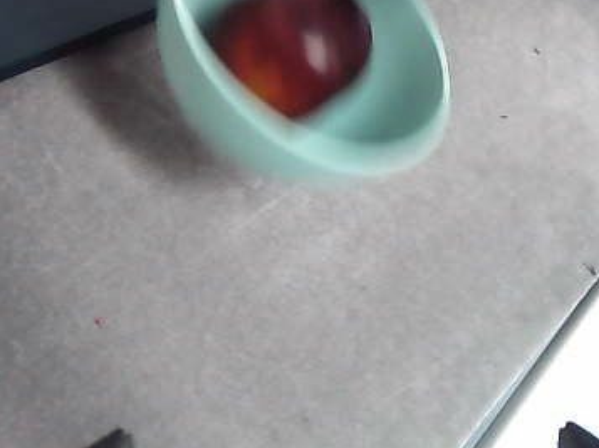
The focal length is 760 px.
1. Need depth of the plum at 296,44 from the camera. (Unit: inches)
12.3 in
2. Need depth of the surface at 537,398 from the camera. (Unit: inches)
14.9 in
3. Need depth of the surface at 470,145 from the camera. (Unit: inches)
17.5 in
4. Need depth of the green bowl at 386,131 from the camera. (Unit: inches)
13.5 in
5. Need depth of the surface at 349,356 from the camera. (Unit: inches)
13.7 in
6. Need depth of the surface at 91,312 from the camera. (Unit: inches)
12.3 in
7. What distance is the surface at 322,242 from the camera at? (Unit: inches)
14.7 in
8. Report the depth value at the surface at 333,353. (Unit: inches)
13.6 in
